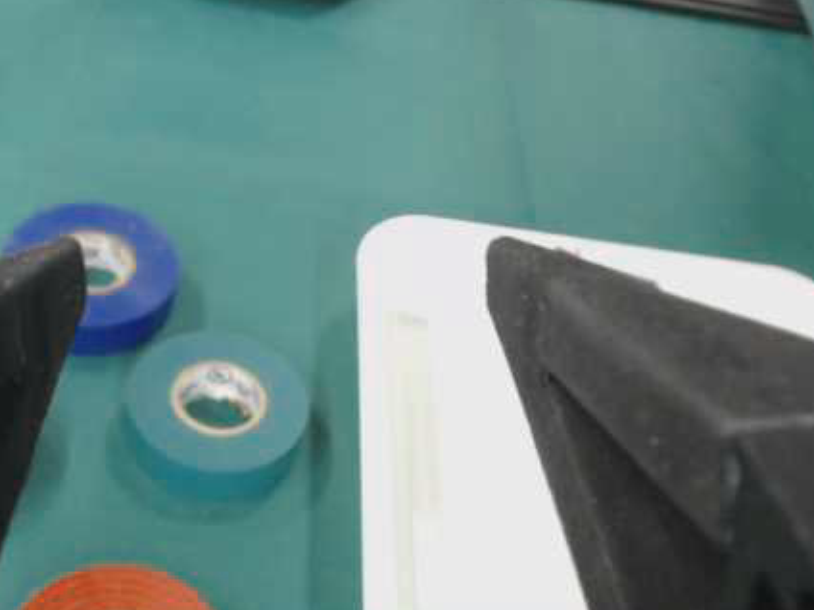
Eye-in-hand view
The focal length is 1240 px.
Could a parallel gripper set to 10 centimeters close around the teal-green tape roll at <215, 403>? yes
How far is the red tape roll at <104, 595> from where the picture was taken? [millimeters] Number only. 399
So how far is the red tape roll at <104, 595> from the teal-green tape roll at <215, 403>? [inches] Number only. 4.1
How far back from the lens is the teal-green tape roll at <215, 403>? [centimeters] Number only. 48.7
